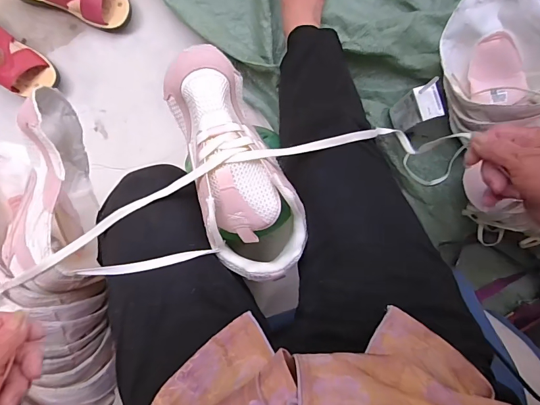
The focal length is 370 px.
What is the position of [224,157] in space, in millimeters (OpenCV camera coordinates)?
(-43, -43, 357)

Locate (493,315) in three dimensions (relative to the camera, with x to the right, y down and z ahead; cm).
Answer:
(34.2, 17.3, 54.8)

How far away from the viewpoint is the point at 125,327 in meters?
0.352

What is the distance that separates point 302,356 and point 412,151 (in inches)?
12.59

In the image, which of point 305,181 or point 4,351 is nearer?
point 4,351

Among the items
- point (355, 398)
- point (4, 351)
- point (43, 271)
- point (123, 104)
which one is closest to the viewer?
point (355, 398)

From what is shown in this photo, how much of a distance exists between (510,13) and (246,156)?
519 millimetres

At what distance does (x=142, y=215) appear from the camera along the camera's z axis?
36.3 centimetres

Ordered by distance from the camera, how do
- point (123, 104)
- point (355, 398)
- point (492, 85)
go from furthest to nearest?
point (123, 104), point (492, 85), point (355, 398)

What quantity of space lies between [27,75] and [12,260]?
0.445 m

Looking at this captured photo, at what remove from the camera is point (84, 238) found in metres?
0.373

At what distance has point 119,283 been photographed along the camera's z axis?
36.5 cm

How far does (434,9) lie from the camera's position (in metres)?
0.669

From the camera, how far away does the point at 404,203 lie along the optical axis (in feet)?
1.292

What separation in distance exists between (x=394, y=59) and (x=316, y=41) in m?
0.191

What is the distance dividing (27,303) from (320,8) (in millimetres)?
644

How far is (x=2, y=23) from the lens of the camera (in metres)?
0.725

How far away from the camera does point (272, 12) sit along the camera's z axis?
2.350ft

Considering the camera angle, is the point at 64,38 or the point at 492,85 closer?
the point at 492,85

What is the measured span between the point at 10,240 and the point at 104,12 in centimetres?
48.2

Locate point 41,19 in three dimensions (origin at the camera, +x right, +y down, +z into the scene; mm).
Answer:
(-431, -348, 719)

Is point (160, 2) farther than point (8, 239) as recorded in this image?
Yes

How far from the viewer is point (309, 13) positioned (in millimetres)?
657
